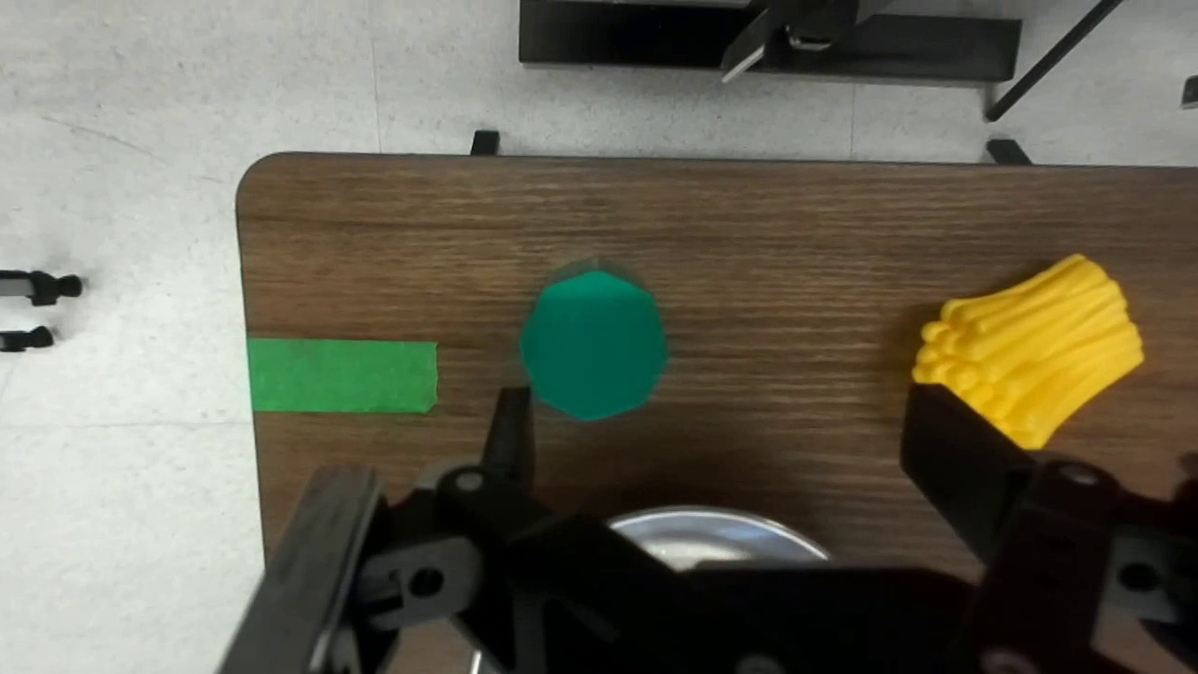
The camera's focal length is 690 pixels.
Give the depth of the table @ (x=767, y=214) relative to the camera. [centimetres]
21.4 cm.

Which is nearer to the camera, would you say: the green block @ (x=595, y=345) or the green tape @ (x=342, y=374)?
The green block.

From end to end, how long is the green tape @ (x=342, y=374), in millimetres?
61 mm.

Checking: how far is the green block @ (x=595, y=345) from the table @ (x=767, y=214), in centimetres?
7.9 cm.

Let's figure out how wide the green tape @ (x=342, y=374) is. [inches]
0.9 in.

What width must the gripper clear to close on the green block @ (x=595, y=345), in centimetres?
3.6 cm.

